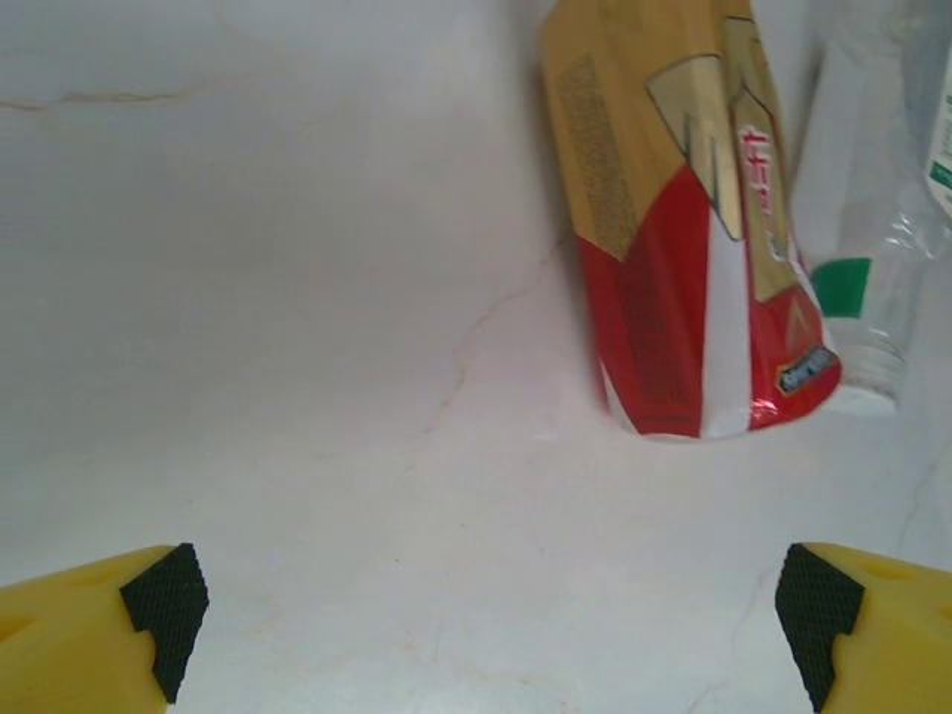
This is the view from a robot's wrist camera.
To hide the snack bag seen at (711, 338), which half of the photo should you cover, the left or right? Right.
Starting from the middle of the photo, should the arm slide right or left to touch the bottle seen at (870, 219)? Right.
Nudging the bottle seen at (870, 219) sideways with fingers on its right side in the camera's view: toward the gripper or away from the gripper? Toward the gripper.
